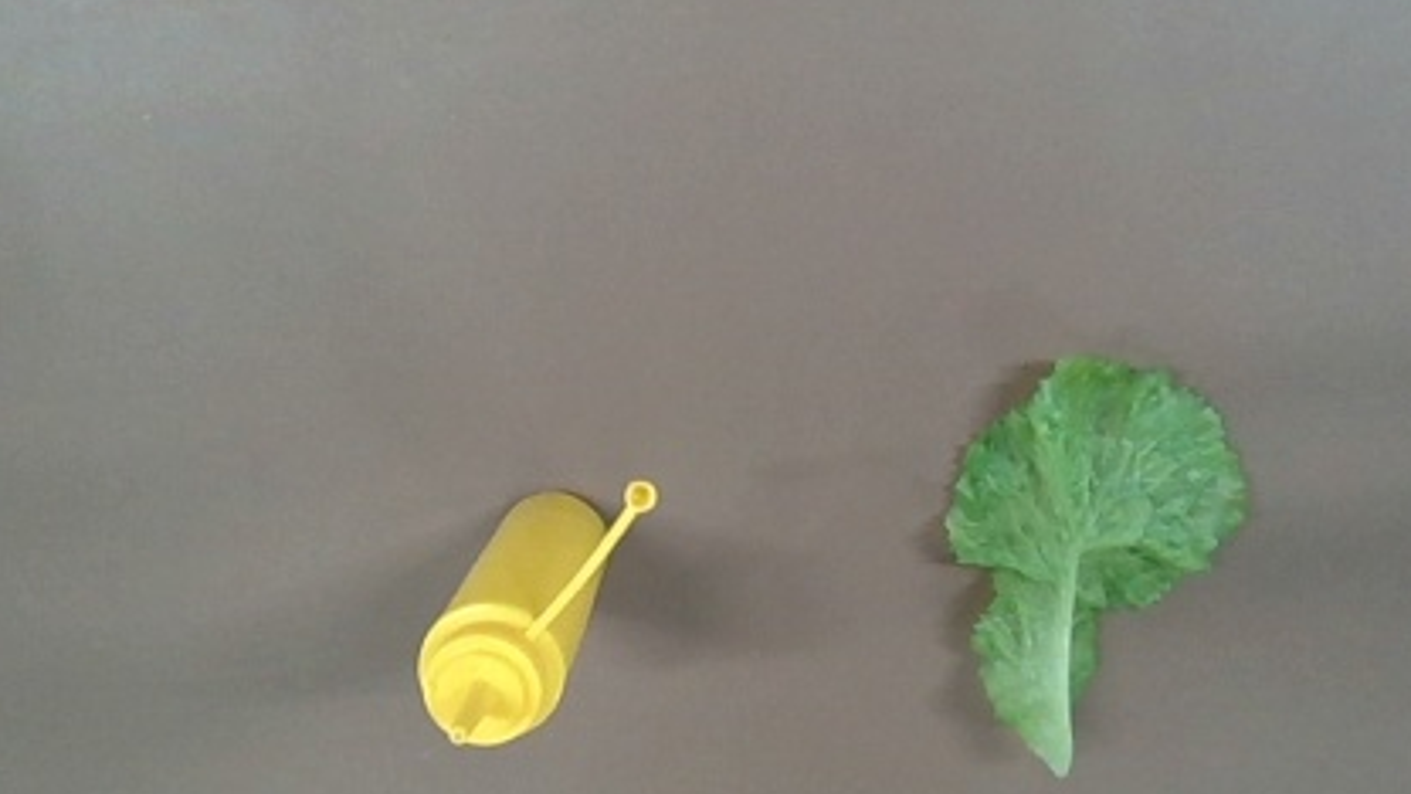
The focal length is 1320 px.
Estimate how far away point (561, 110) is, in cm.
52.6
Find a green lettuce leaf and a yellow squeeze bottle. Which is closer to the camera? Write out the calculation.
Green lettuce leaf: at (1100, 490), depth: about 53.8 cm
Yellow squeeze bottle: at (496, 656), depth: about 41.4 cm
Depths: 41.4 < 53.8
Closer: yellow squeeze bottle
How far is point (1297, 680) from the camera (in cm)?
57.9
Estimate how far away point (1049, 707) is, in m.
0.543
